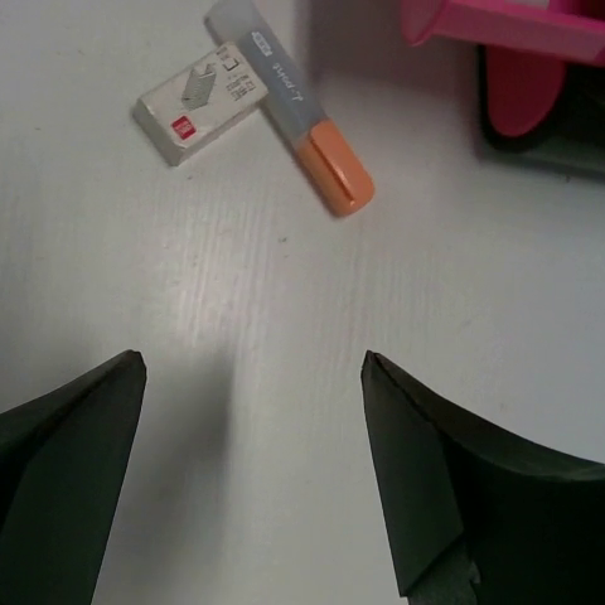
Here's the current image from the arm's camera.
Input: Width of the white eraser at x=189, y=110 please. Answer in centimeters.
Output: About 3.0 centimeters.
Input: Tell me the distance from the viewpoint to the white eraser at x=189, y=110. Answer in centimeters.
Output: About 21.5 centimeters.
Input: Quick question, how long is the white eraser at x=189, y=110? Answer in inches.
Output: About 2.2 inches.
